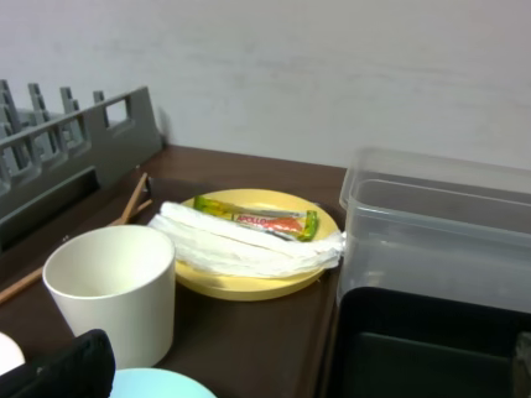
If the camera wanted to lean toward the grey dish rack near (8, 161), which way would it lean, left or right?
left

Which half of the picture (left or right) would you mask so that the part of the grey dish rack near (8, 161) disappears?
left

